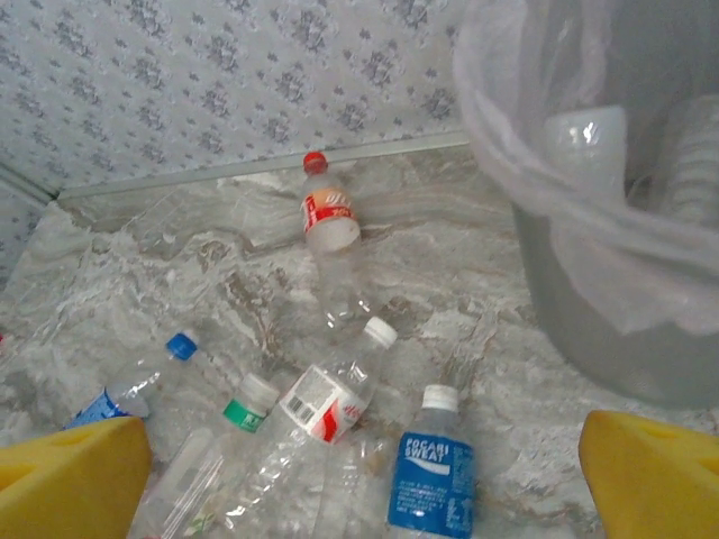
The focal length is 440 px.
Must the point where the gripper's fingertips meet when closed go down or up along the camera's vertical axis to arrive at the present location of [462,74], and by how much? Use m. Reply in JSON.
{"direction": "up", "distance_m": 0.123}

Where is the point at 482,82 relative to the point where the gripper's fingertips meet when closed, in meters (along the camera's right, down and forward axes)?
(0.051, -0.116, 0.095)

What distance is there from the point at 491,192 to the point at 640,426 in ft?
1.447

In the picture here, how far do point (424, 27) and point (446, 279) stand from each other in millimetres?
263

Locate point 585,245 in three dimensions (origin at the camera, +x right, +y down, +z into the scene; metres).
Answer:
(0.080, -0.009, 0.155)

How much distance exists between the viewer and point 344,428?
401 mm

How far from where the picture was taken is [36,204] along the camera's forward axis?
836mm

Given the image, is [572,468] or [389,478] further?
[389,478]

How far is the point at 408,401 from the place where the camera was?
0.425m

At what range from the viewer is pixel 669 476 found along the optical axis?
6.8 centimetres

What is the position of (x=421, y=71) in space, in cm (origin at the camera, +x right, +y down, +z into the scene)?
(7.0, -22.8, 50.0)

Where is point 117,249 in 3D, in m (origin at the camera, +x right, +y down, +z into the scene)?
(-0.381, -0.032, 0.682)

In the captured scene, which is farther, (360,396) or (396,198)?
(396,198)

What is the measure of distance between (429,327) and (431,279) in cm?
5.5

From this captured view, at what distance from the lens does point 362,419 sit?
431 mm

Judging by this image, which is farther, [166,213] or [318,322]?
[166,213]

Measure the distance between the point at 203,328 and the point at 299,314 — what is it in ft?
0.439

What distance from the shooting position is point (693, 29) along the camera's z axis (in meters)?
0.278

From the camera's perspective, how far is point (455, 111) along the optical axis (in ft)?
1.792

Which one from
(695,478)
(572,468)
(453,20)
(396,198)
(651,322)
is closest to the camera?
(695,478)

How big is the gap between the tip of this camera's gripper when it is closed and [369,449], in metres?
0.350

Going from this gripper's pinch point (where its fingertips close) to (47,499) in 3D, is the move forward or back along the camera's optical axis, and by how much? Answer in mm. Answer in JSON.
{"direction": "back", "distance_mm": 28}

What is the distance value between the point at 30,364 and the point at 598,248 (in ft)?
2.483

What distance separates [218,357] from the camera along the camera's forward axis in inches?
20.66

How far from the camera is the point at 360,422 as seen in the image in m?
0.430

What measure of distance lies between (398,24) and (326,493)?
1.553 feet

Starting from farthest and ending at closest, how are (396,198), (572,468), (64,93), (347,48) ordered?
(64,93)
(396,198)
(347,48)
(572,468)
